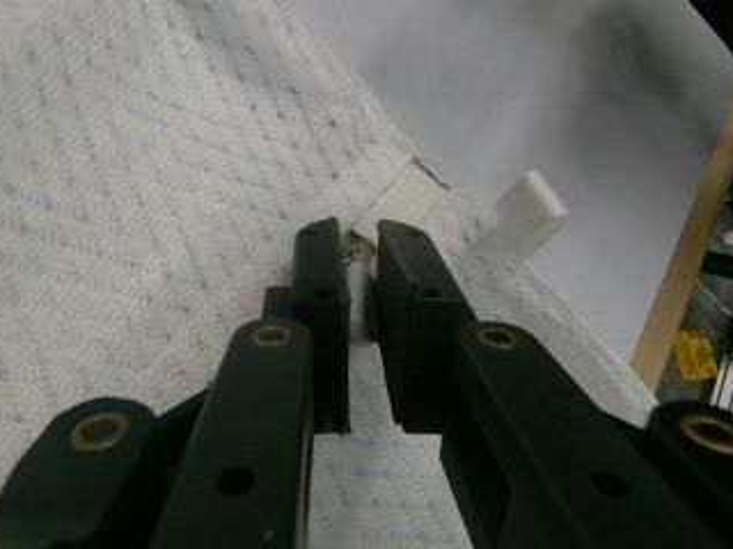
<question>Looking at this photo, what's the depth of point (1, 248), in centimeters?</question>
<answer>9.0cm.</answer>
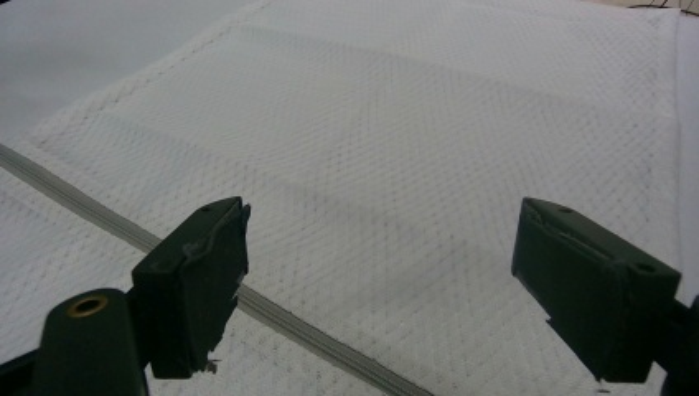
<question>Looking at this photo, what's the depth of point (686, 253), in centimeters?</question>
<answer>18.2cm.</answer>
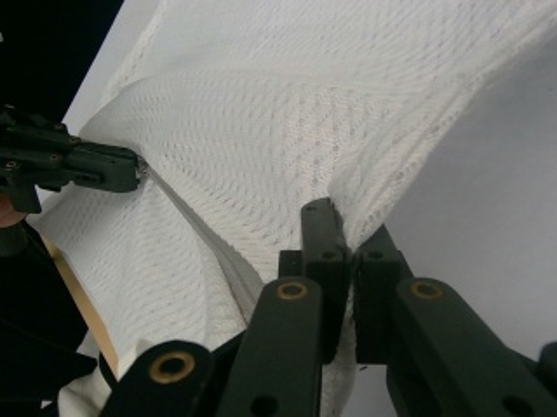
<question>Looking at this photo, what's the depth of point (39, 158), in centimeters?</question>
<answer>23.7cm.</answer>
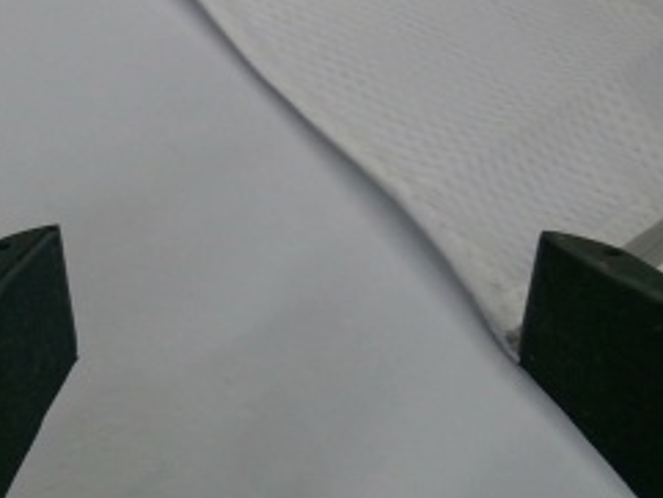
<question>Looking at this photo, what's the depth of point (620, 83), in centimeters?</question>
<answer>29.2cm.</answer>
